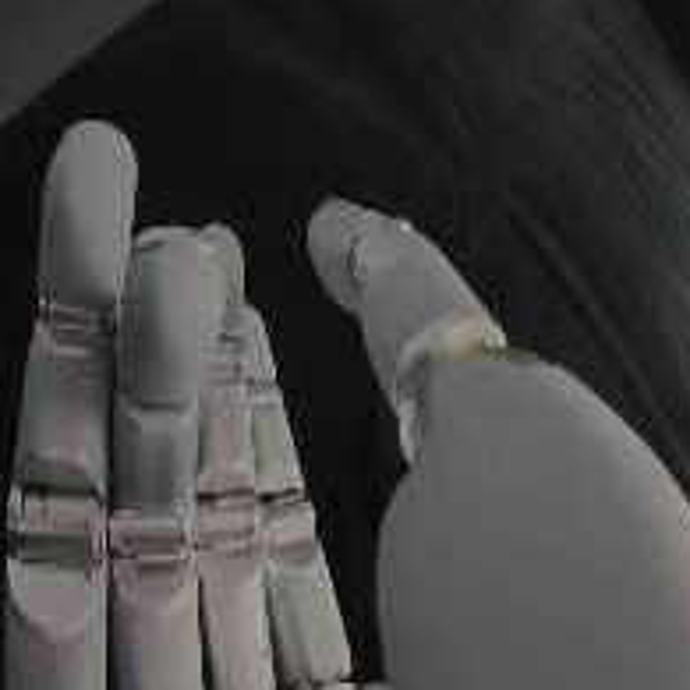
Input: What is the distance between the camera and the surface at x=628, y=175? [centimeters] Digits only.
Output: 140.9
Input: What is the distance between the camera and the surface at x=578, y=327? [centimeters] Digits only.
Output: 103.7
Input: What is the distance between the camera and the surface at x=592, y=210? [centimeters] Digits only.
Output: 120.7
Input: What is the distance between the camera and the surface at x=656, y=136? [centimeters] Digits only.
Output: 169.1
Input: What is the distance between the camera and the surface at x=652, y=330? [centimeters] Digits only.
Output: 125.1
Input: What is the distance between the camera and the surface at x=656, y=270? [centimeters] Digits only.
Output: 135.6
